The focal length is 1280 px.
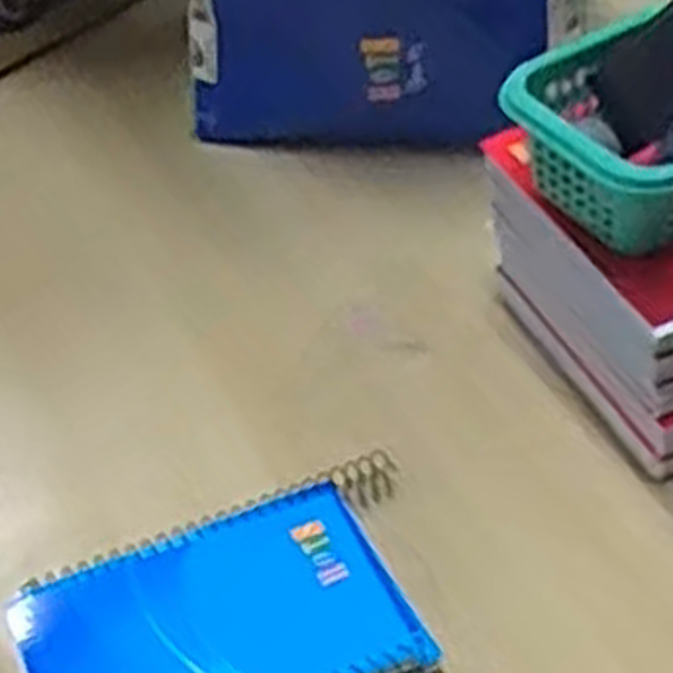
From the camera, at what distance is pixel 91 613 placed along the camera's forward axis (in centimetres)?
47.7

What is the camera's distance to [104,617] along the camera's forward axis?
474 mm

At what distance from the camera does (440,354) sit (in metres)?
0.61

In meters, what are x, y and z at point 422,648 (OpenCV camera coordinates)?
(0.032, 0.115, 0.468)

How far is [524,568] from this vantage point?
0.52 meters

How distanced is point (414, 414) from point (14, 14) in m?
0.38

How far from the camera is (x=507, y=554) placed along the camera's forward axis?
0.52m

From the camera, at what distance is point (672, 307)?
0.48 m

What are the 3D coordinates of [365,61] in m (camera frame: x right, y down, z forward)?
(0.015, -0.136, 0.649)

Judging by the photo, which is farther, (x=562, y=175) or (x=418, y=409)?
(x=418, y=409)

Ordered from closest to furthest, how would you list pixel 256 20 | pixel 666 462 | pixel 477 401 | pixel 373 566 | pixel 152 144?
pixel 373 566 < pixel 666 462 < pixel 477 401 < pixel 256 20 < pixel 152 144

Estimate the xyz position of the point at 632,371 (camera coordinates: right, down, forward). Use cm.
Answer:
(11.7, 1.4, 50.5)

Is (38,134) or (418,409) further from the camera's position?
(38,134)

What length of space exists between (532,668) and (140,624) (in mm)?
148

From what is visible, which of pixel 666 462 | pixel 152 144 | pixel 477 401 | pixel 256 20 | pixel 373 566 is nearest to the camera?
pixel 373 566

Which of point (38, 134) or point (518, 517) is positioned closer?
point (518, 517)

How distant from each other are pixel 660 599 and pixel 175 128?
0.42 metres

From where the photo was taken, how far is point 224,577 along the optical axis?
0.48 m

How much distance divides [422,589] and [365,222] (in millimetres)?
238

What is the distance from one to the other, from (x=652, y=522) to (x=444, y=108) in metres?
0.26

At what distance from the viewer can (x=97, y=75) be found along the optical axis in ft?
2.67

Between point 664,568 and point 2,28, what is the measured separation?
0.51 meters

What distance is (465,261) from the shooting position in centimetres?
65.1
